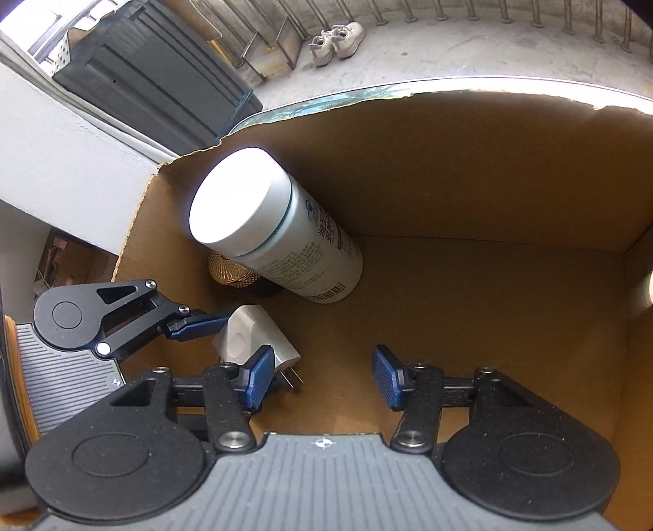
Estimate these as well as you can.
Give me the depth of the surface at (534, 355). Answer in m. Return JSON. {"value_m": 0.140}
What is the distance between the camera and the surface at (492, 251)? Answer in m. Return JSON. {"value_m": 0.166}
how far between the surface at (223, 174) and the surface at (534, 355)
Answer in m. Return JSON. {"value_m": 0.189}
